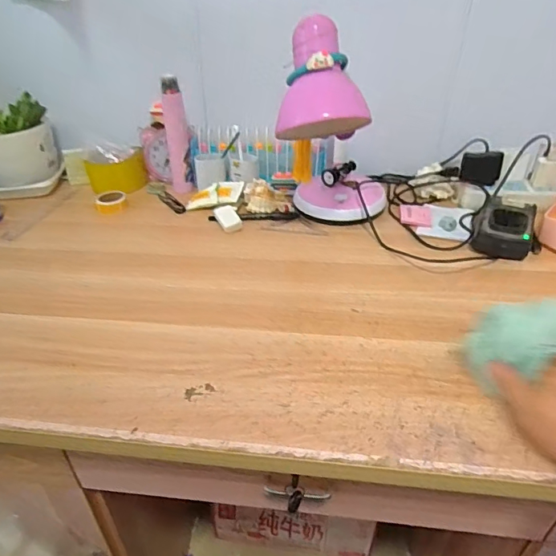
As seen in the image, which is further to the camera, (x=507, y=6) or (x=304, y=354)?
(x=507, y=6)

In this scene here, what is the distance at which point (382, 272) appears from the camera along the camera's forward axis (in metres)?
0.61

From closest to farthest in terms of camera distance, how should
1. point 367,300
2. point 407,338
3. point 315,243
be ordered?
point 407,338 → point 367,300 → point 315,243

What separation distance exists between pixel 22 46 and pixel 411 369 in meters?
0.79

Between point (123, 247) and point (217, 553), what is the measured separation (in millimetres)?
725

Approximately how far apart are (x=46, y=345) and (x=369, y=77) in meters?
0.63

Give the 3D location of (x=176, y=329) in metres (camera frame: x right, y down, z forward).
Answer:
(-0.114, 0.059, 0.501)

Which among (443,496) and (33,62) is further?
(33,62)

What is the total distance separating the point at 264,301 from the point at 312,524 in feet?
1.94

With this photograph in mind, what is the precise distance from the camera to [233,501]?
480 millimetres

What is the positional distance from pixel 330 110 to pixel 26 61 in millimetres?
553

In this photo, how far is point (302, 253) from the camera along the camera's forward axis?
2.144 feet

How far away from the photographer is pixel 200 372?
1.500 ft

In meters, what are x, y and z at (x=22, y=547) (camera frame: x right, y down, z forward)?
(-0.336, 0.355, 0.555)

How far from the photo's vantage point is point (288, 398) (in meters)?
0.43

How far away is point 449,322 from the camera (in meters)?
0.53

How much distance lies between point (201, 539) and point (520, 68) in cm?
107.4

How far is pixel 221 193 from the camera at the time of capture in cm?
76.4

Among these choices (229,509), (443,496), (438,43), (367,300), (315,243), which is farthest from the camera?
(229,509)

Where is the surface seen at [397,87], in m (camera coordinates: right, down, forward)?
(0.185, -0.298, 0.791)

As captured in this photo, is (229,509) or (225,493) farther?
(229,509)

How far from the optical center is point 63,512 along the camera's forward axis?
554 mm

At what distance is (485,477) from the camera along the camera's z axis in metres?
0.36
